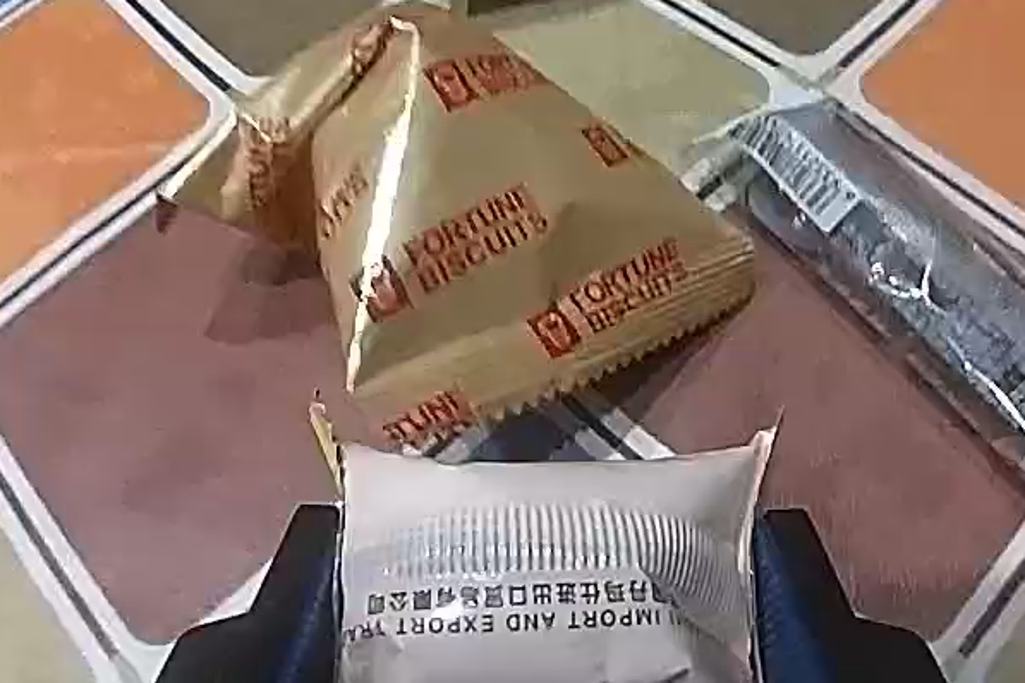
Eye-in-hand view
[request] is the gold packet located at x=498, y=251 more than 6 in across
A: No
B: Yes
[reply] A
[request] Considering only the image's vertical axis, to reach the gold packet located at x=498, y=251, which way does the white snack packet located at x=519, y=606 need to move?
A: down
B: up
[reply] B
